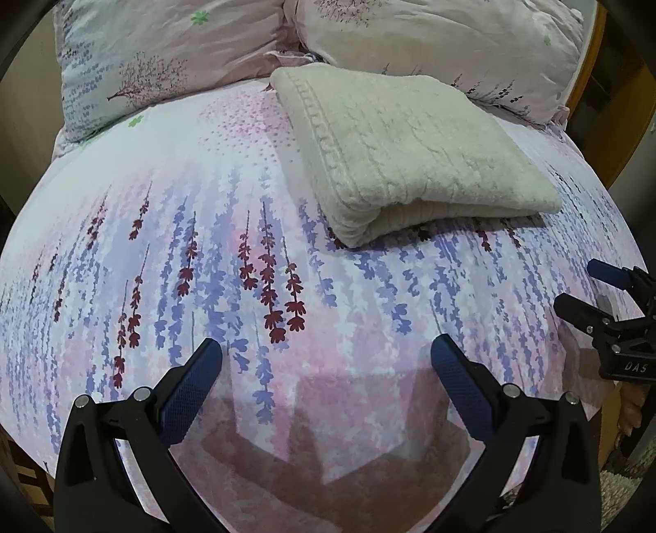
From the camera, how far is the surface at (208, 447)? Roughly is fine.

I'd say 3 inches.

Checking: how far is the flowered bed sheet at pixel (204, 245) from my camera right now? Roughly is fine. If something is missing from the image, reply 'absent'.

About 5 inches from the camera.

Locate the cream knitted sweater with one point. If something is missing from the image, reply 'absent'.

(410, 151)

